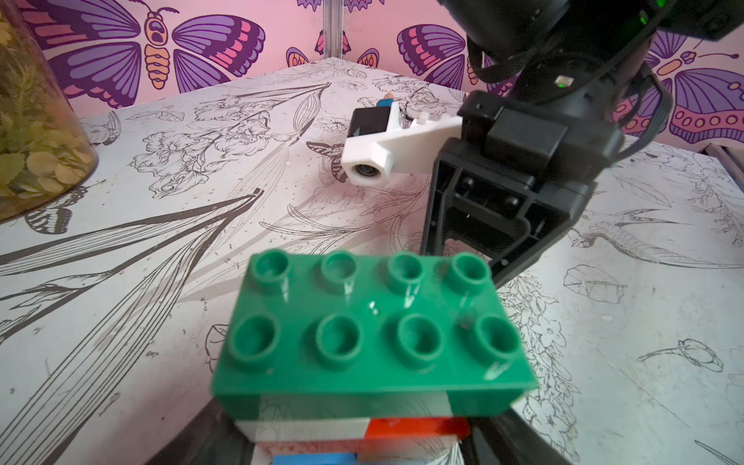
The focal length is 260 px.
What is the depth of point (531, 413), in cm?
13.3
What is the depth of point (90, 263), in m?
0.18
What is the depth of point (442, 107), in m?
0.44
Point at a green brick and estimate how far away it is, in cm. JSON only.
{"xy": [409, 302], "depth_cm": 6.1}
